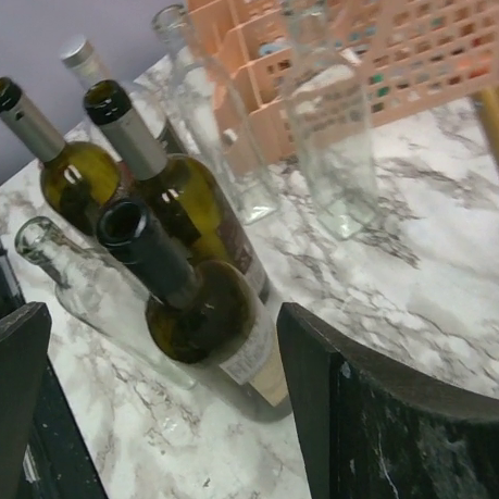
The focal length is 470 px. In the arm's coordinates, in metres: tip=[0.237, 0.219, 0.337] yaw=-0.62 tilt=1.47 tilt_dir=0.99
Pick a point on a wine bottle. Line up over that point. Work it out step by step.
Wine bottle: at (209, 320)
Spot straight below the gripper: (317, 470)
Offset right in the picture ≈ -0.025 m
Offset up in the picture ≈ 0.054 m
Picture right, in the arm's axes = (cos(yaw), sin(yaw)) = (cos(-0.62), sin(-0.62)) = (0.814, -0.581)
Picture up, in the arm's axes = (-sin(yaw), cos(yaw)) = (0.581, 0.814)
Move = offset right × picture right + offset up × picture up = -0.025 × (0.814, -0.581) + 0.054 × (0.581, 0.814) = (0.011, 0.058) m
Target = tip + move = (0.237, 0.219) + (0.011, 0.058) = (0.248, 0.277) m
Distance to move = √(0.011² + 0.058²) = 0.059 m
Lined up already (within 0.02 m)? 0.059 ≥ 0.02, so no
